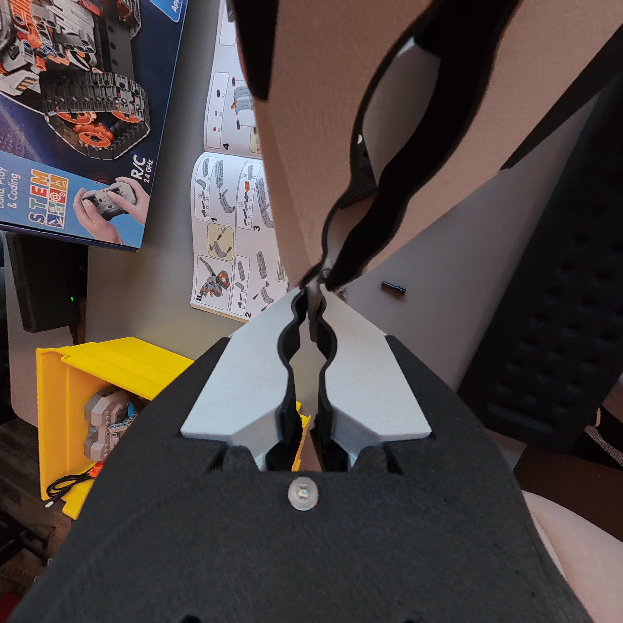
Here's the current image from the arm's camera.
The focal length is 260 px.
[INFO] the blue product box at pixel column 67, row 118 distance from the grey table at pixel column 455, row 269: 36.9 cm
[INFO] depth of the black pin at pixel column 392, row 288: 25.9 cm
[INFO] measured distance the spot at column 425, row 298 to the yellow bin at pixel column 101, row 364: 34.6 cm
[INFO] camera range to the grey table at pixel column 455, row 269: 24.5 cm
[INFO] the black perforated mat at pixel column 556, row 303 camera range: 21.1 cm
